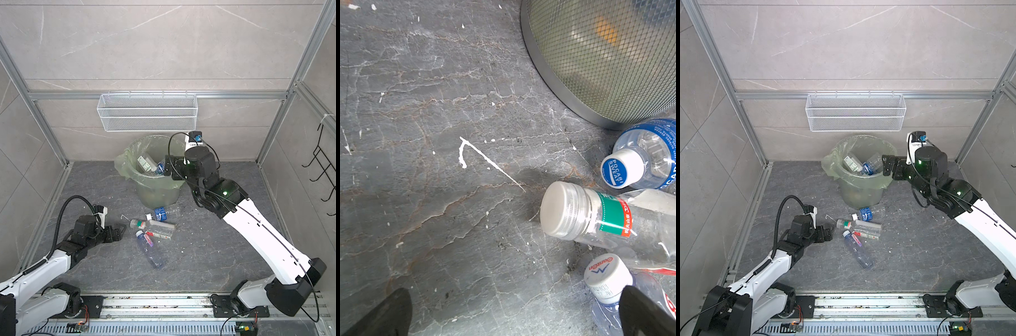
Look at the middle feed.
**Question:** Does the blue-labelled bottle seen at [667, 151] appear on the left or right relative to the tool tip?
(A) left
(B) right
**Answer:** B

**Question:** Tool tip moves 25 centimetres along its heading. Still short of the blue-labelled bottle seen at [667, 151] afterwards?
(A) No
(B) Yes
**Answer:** A

